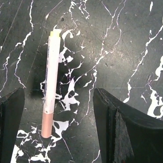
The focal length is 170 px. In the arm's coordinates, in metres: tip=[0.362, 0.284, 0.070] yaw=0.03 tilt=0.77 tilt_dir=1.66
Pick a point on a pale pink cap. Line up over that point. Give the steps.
Pale pink cap: pixel (46, 125)
Going straight down, the gripper lands at: (61, 81)
Error right in the image ~ -0.018 m
Error up in the image ~ -0.050 m
Image right, in the arm's axes = (cos(yaw), sin(yaw)) = (cos(0.03), sin(0.03)) = (1.000, 0.030)
Image up, in the arm's axes = (-sin(yaw), cos(yaw)) = (-0.030, 1.000)
Move = error right * image right + error up * image up = -0.018 * (1.000, 0.030) + (-0.050) * (-0.030, 1.000) = (-0.016, -0.051) m
New position = tip + move = (0.362, 0.284) + (-0.016, -0.051) = (0.346, 0.233) m
Distance to move = sqrt((-0.016)**2 + (-0.051)**2) = 0.053 m
Already lined up (within 0.02 m)? 0.053 >= 0.02, so no
